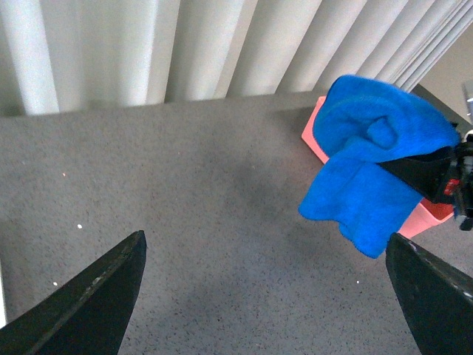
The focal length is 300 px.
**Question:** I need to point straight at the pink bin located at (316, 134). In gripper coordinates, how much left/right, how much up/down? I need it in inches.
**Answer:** right by 3.0 in; down by 1.6 in

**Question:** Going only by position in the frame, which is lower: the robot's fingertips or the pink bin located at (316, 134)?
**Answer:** the robot's fingertips

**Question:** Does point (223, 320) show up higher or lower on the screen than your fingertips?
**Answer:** lower

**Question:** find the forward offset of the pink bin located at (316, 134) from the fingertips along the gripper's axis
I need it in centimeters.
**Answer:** 21.5 cm

